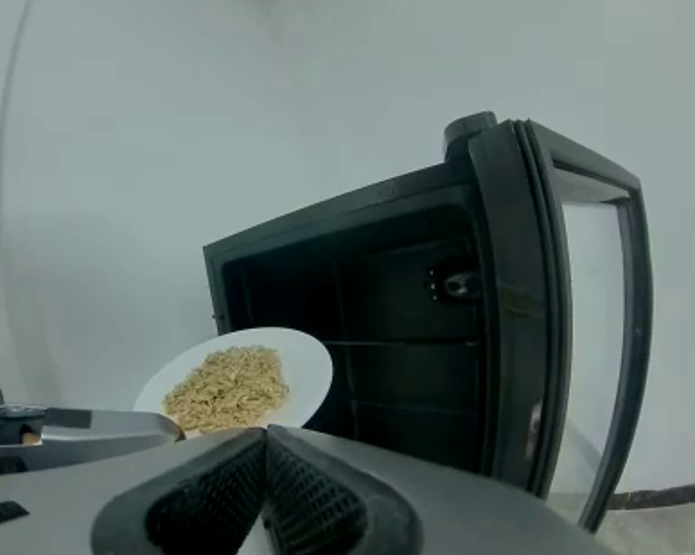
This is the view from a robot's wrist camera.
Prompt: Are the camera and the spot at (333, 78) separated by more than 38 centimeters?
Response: yes

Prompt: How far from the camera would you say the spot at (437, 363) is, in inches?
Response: about 21.6 inches

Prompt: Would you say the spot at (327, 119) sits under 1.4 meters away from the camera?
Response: yes

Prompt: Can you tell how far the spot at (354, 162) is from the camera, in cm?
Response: about 92.0 centimeters

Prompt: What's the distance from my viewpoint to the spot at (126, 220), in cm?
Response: about 39.5 centimeters

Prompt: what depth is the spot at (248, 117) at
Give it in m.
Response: about 0.718 meters

